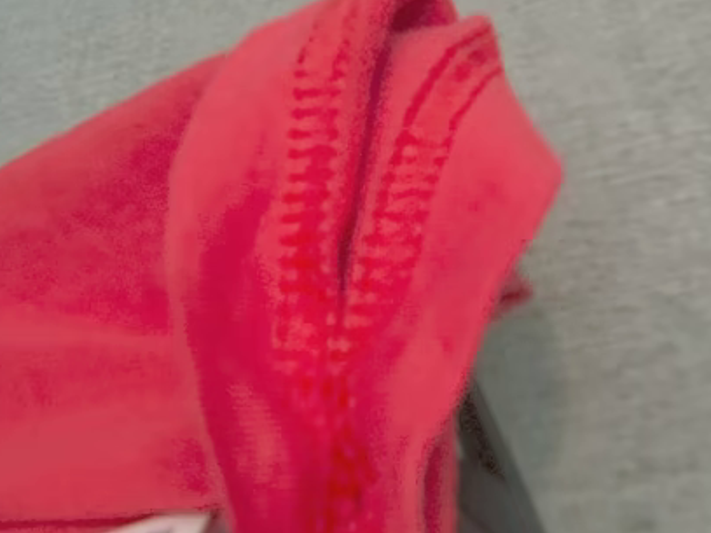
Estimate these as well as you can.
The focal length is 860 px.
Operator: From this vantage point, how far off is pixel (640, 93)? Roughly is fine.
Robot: 0.14m
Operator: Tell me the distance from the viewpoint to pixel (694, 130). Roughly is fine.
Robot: 0.14m
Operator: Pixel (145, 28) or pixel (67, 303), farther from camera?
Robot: Pixel (145, 28)
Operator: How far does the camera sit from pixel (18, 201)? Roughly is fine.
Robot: 0.14m
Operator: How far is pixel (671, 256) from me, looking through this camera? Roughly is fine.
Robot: 0.12m
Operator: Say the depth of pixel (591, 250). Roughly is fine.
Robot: 0.13m
